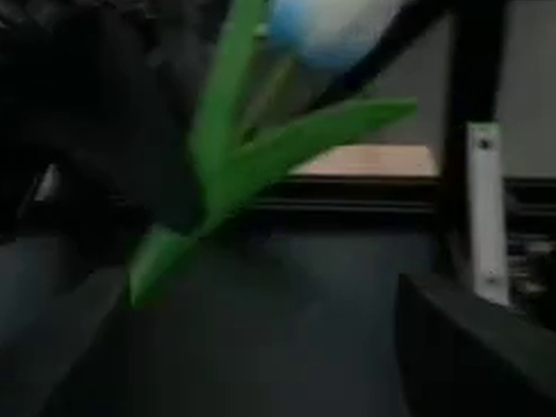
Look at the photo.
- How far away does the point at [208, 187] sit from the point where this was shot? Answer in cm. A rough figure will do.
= 25
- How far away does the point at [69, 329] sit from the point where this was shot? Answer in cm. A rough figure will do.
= 8
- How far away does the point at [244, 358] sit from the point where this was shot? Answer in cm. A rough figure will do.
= 55
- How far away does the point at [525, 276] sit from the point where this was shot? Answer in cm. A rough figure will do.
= 67
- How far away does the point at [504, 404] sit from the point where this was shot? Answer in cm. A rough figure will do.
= 8
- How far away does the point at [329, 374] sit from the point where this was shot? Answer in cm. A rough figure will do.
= 53
